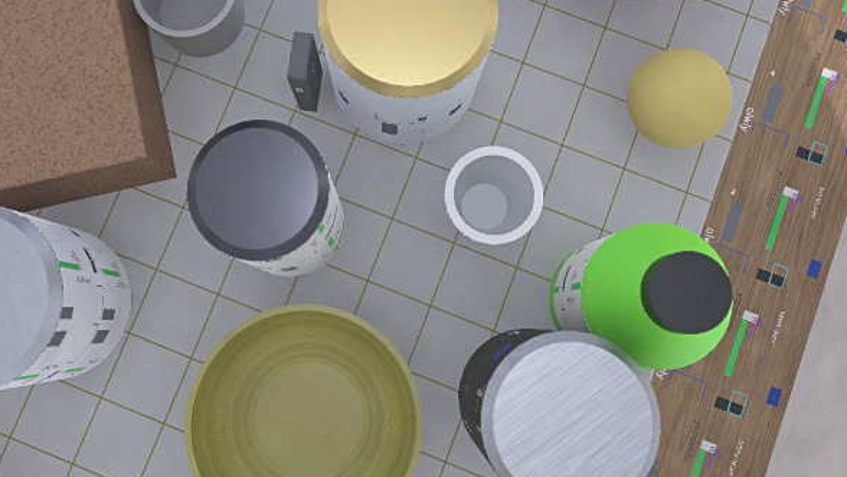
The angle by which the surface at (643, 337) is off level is 58°.
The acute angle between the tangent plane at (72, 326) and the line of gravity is 0°.
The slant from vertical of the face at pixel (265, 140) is 90°.
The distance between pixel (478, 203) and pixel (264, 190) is 15.9 cm.
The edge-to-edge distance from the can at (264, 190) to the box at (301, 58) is 3.2 cm.
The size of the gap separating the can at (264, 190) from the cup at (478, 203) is 4.8 cm.
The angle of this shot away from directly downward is 5°.
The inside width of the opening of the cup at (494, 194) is 3.7 cm.
